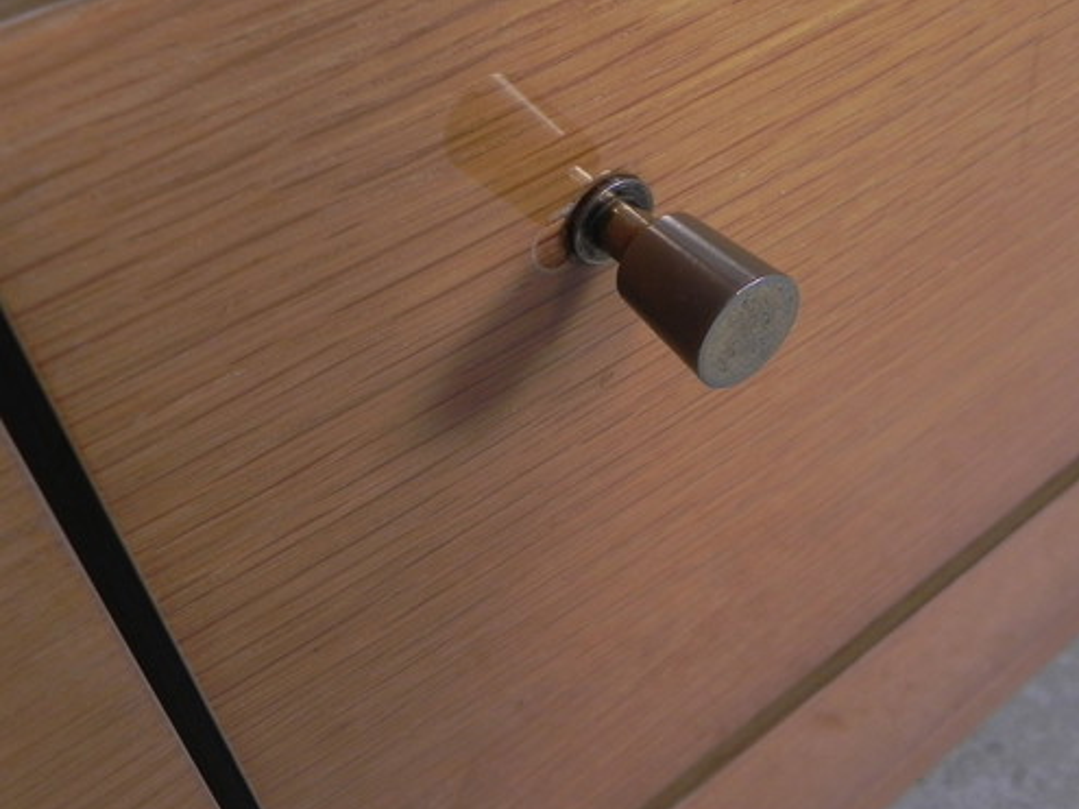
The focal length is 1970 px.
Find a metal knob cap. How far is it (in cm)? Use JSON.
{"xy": [685, 280], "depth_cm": 23.9}
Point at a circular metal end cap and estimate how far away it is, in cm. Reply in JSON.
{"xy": [748, 330], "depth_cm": 24.0}
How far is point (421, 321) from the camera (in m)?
0.250
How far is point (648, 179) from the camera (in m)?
0.265
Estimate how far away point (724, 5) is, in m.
0.259
